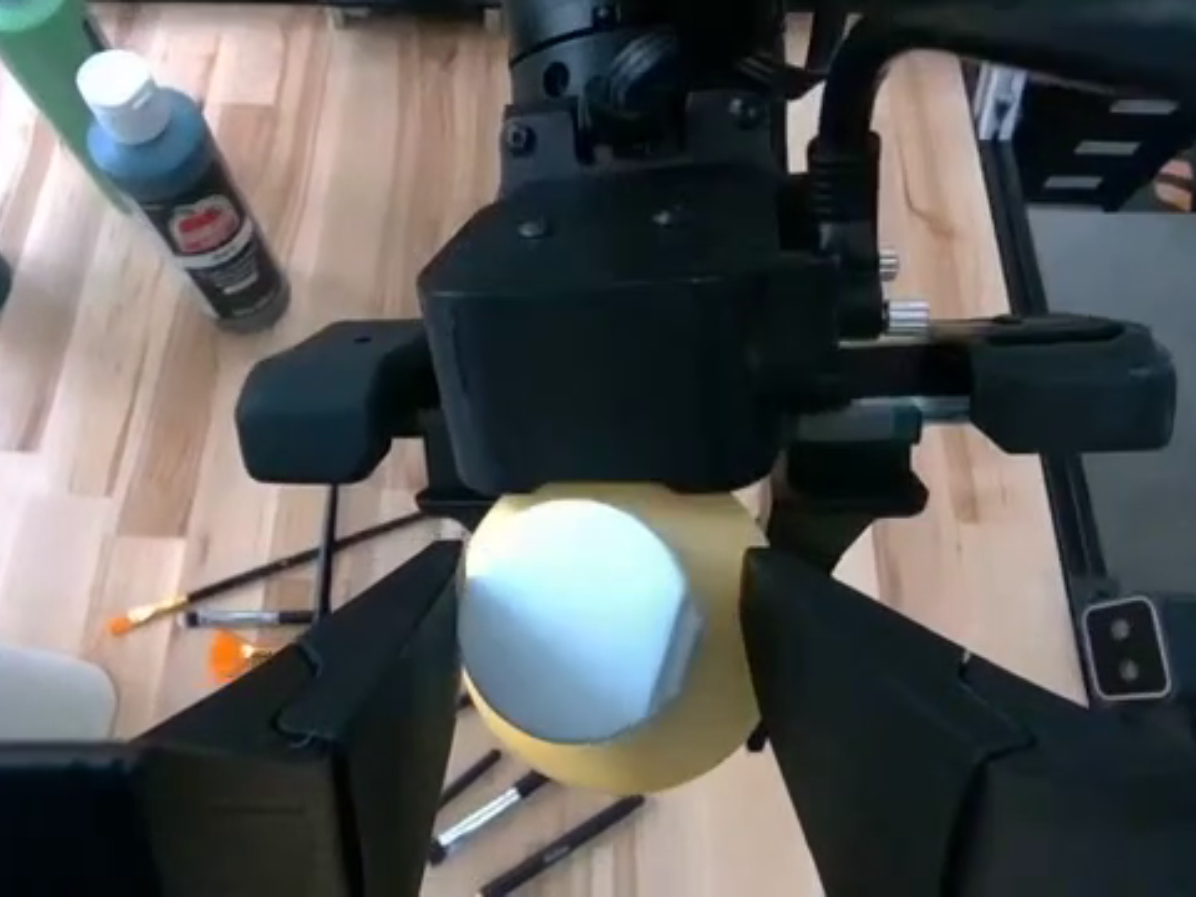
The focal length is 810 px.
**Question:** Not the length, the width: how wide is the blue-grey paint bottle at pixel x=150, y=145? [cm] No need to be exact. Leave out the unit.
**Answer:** 4

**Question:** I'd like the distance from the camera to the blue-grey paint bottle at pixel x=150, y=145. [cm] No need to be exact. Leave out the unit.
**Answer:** 33

